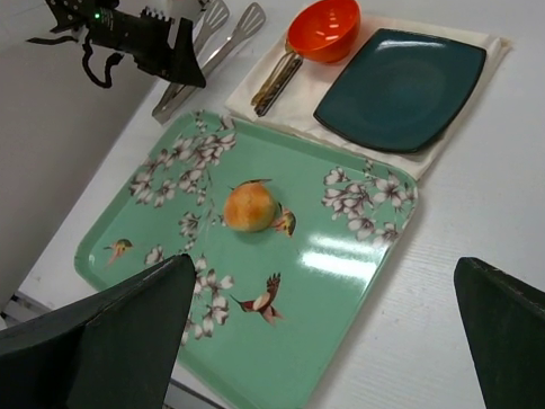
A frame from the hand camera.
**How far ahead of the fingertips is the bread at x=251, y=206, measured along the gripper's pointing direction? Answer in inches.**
10.4in more.

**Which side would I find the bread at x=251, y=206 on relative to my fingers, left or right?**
From what I can see, left.

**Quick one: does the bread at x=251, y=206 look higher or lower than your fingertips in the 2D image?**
The bread at x=251, y=206 is higher in the 2D image.

